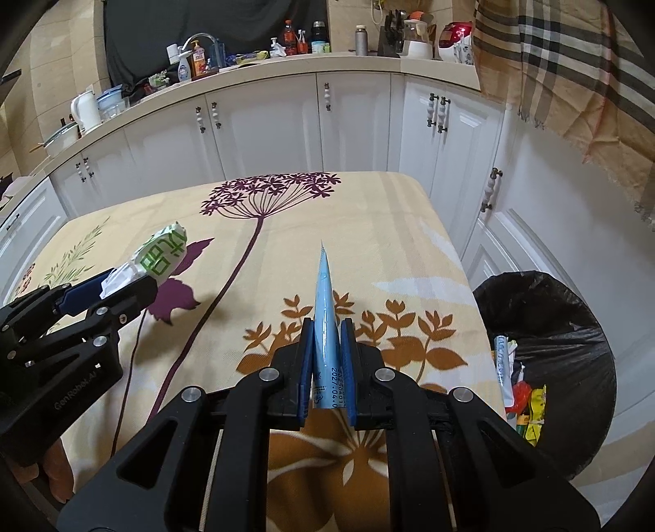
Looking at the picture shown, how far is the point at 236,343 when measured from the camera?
0.495ft

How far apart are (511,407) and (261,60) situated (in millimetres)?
1676

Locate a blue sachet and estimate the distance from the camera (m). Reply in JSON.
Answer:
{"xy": [325, 311], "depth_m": 0.117}

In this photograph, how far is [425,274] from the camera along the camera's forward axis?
0.179m

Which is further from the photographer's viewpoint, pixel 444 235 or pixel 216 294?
pixel 444 235

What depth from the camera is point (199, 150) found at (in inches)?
34.93

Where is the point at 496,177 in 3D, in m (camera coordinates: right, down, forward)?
(0.373, -0.192, 0.447)

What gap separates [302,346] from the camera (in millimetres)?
96

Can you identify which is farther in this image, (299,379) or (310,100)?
(310,100)

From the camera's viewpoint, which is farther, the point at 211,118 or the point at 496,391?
the point at 211,118

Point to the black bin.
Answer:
(573, 327)

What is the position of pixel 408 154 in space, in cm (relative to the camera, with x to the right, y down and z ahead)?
(33.0, -45.2, 94.5)

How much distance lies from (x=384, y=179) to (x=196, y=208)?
23.2 centimetres

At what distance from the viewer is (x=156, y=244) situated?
0.126 metres

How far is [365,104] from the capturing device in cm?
85.6

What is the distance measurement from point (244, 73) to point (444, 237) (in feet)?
3.017

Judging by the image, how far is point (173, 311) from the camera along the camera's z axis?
0.169m

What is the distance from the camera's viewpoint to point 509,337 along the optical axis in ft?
0.973

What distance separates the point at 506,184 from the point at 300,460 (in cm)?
59.7
